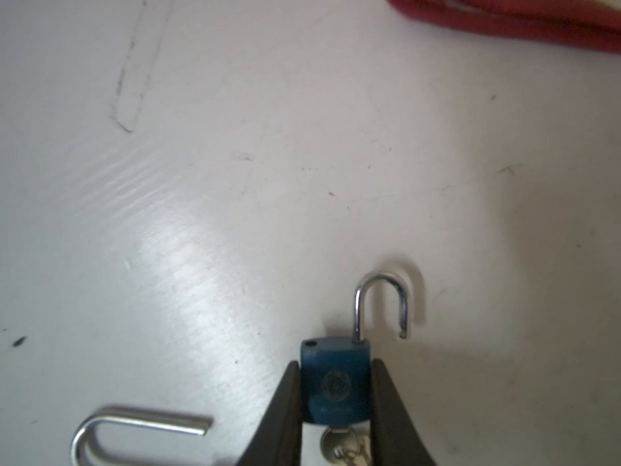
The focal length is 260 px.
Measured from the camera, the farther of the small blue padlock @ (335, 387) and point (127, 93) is point (127, 93).
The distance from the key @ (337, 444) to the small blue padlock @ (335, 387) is 28 mm.
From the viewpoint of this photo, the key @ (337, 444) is 100 mm away.
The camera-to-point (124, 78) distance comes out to 118 mm.
